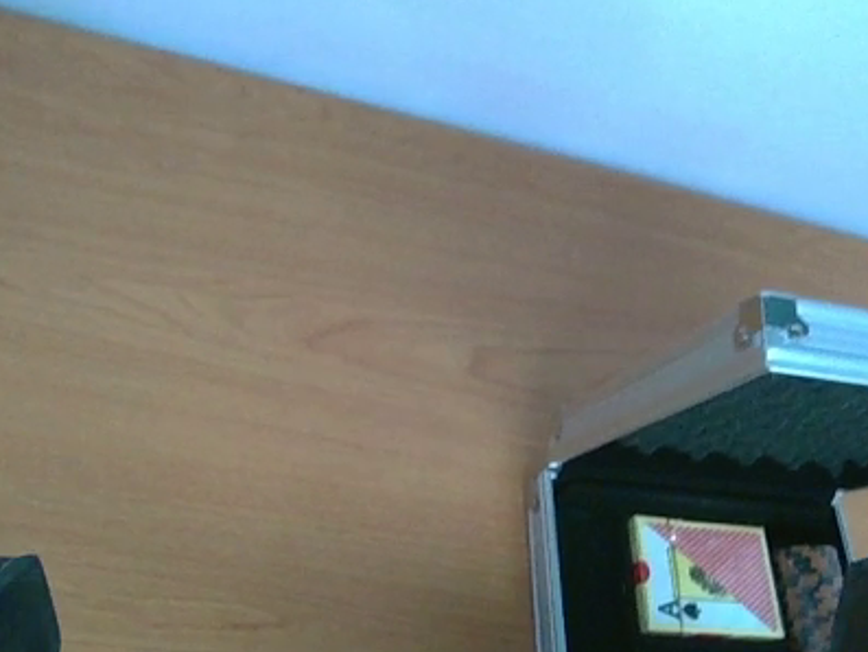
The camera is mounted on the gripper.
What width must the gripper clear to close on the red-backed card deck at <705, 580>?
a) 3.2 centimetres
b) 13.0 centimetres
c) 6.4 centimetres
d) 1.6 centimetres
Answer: c)
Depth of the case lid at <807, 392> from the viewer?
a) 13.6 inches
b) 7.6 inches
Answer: a)
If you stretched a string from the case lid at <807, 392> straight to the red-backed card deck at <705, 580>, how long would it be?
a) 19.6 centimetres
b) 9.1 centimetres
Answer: a)
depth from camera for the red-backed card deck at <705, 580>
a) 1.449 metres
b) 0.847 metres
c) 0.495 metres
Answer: c)
